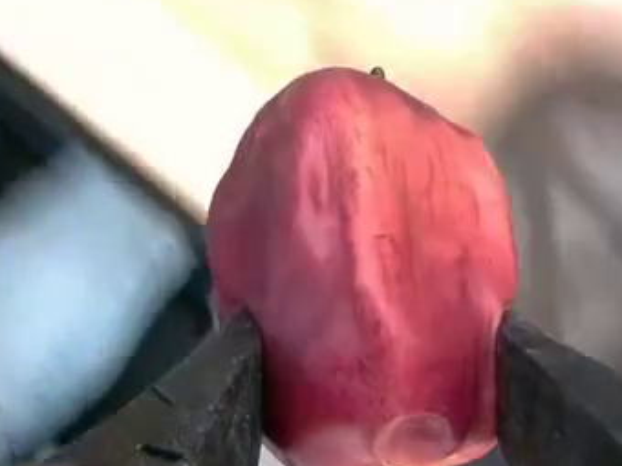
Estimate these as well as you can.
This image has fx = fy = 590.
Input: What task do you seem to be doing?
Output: I seem to be picking up or moving a reddish, wrinkled object with my gripper.
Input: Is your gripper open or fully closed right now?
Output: Its jaws are partly open, with an object between them.
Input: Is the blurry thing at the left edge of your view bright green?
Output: No, the blurry thing at the left edge is pale blue, not bright green.
Input: which one closer to camera, the spot at pixel 364,275 or point 434,17?
Output: The spot at pixel 364,275.
